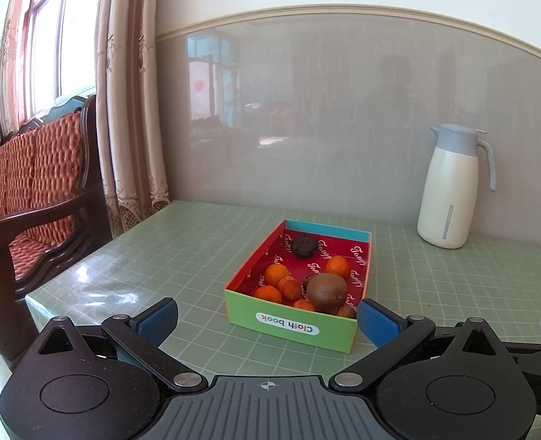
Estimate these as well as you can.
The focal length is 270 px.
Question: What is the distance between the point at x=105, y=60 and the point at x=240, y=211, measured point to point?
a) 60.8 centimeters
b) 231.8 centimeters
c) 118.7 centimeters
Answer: a)

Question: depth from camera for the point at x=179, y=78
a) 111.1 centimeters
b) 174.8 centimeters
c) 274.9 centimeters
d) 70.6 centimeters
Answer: d)

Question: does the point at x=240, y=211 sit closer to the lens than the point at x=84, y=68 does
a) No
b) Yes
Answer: b)

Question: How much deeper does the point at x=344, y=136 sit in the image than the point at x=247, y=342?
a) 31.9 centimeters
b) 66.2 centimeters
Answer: a)

